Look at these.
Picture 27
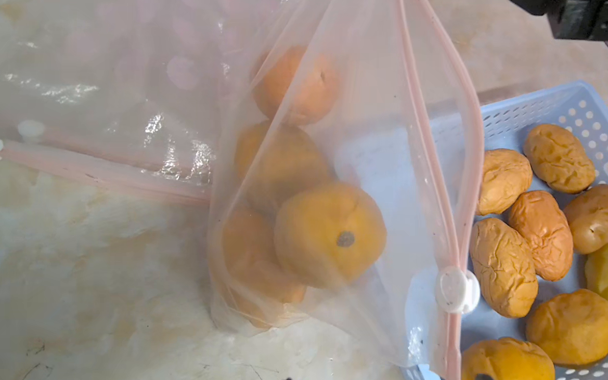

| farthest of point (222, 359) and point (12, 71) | point (12, 71) |
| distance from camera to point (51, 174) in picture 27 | 32 centimetres |
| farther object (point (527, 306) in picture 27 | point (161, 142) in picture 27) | point (161, 142) in picture 27 |
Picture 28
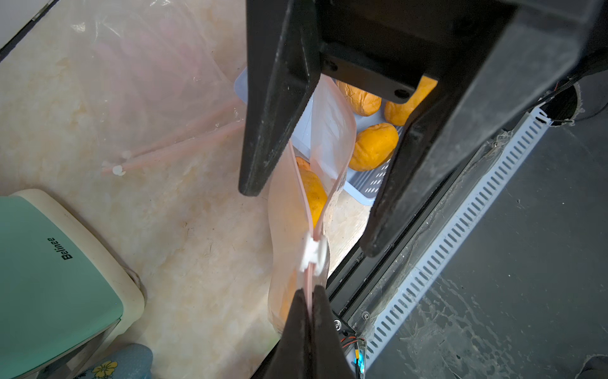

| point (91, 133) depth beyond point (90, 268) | 6 centimetres |
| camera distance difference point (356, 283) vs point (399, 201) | 28 centimetres |
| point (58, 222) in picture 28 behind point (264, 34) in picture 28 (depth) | 26 centimetres |
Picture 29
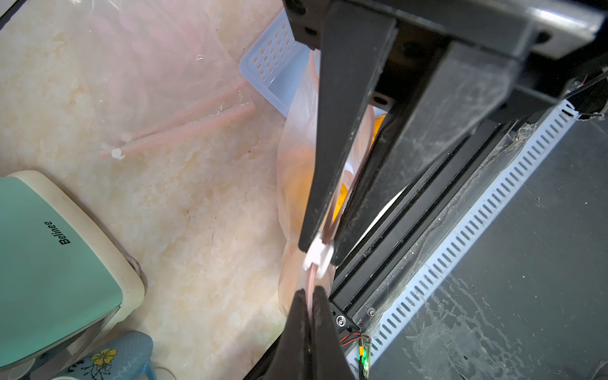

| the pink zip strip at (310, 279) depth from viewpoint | 9 centimetres |
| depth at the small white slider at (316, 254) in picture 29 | 9 centimetres |
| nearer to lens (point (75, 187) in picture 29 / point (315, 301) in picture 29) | point (315, 301) in picture 29 |
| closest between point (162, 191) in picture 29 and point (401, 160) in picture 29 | point (401, 160) in picture 29 |
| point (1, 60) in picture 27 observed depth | 35 centimetres |
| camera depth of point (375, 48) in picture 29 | 6 centimetres |
